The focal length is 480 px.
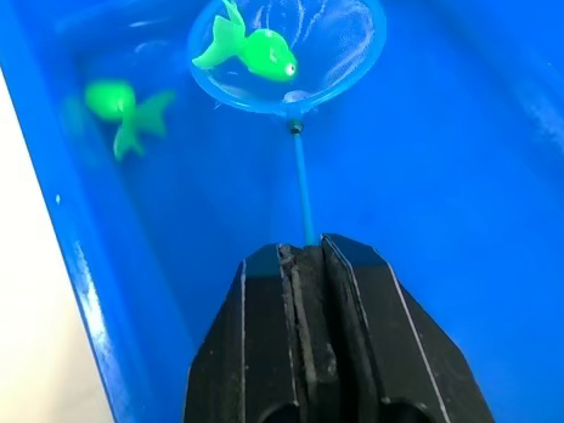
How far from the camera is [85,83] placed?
20.2cm

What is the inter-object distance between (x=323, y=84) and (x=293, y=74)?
0.011m

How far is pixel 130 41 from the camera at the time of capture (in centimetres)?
21.5

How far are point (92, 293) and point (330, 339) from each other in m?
0.054

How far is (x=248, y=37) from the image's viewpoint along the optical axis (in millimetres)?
177

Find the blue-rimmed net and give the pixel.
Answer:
(292, 39)

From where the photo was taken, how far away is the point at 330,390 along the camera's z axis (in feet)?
0.196

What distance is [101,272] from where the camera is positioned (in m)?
0.105

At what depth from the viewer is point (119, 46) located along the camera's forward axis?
214mm

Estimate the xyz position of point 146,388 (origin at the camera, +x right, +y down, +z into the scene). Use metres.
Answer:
(-0.028, 0.036, 0.094)

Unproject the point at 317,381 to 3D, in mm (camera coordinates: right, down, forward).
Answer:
(5, 21, 59)

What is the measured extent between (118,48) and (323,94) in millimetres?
103

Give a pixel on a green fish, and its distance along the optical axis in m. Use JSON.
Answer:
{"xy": [252, 55], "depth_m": 0.173}

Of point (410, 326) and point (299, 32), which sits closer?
point (410, 326)

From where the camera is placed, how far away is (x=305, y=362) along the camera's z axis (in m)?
0.061

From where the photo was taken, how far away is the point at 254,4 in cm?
18.2

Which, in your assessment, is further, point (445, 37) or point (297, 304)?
point (445, 37)

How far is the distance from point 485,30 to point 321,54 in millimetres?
79

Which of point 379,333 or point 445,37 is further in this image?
point 445,37
